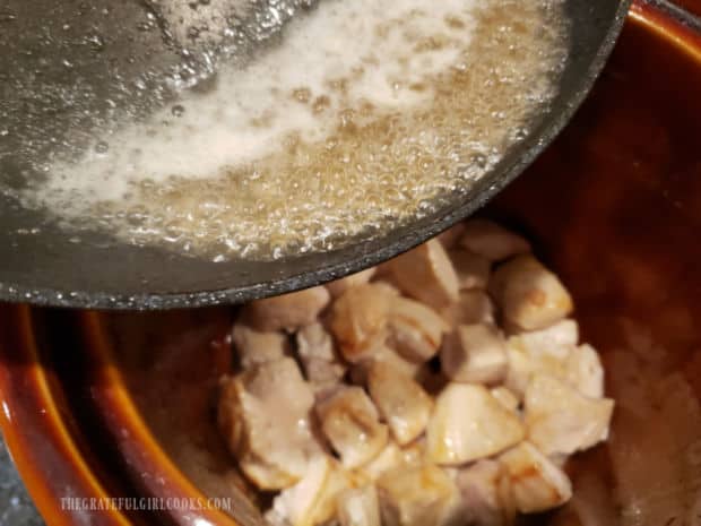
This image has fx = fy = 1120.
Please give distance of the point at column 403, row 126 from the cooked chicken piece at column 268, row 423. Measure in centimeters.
Roughly 11.9 cm in a straight line.

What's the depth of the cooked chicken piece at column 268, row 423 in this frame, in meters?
Looks like 0.374 m.

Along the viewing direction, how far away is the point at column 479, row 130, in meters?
Approximately 0.308 m.

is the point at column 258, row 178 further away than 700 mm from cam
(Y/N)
N

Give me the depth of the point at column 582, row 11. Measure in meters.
That's 0.314 m.

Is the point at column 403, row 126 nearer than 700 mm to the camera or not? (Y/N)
Y

